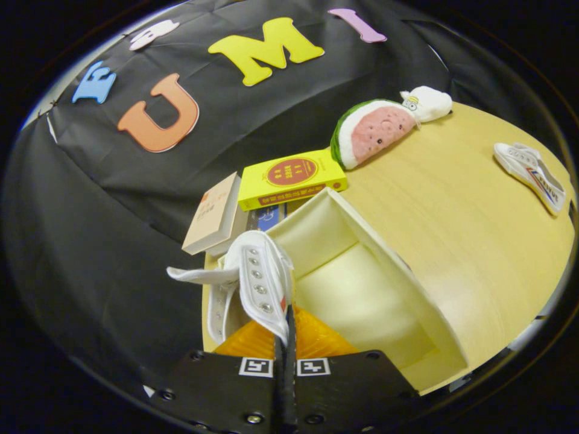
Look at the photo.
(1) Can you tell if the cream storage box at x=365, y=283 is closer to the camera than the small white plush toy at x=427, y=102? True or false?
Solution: True.
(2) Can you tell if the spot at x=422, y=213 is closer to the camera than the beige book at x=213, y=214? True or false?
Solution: True.
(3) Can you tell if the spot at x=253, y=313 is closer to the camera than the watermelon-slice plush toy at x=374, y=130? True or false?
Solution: True.
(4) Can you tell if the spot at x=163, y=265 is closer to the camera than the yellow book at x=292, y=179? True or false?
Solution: False.
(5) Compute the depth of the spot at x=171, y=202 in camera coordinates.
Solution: 73.8 cm.
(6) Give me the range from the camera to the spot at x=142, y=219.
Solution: 71.6 cm.
